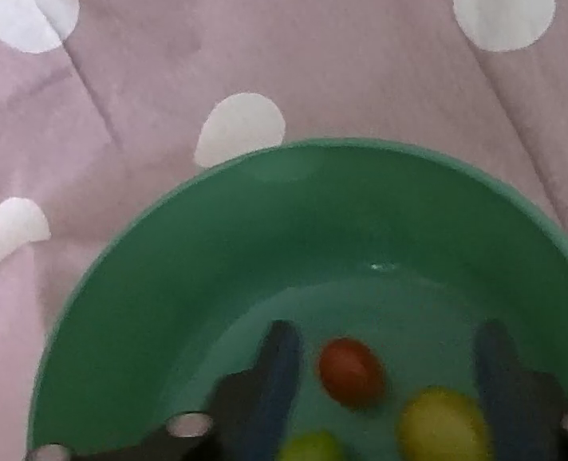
Range to the point at column 458, row 230? Answer in a sentence. Relative to the camera, the point at column 458, row 230 sits at a depth of 180 millimetres.
Any bowl in view? Reply YES or NO. YES
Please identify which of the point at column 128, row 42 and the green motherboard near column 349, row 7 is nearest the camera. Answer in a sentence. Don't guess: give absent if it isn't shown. absent
What's the 3D distance the yellow fruit near column 445, row 439 to the point at column 431, row 301? Answer in a sentence. Don't guess: give absent if it isn't shown. The yellow fruit near column 445, row 439 and the point at column 431, row 301 sit about 70 millimetres from each other.
